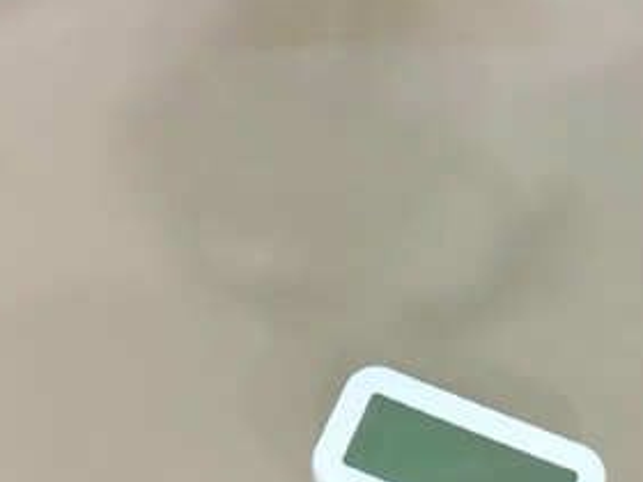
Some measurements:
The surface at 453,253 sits 499 millimeters from the camera.
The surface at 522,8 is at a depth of 617 millimeters.
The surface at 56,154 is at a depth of 545 millimeters.
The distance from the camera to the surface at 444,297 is 482 millimeters.
